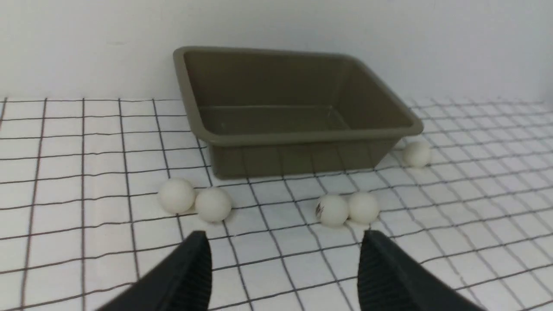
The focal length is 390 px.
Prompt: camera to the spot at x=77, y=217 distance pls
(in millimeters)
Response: 417 mm

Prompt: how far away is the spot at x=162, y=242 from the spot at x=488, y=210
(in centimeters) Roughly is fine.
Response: 45 cm

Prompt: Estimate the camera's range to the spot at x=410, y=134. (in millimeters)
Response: 499 mm

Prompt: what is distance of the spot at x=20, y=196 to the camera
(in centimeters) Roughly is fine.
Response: 42 cm

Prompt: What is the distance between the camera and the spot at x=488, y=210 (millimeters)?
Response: 564 mm

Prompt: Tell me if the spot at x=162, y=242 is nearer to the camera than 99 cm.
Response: yes

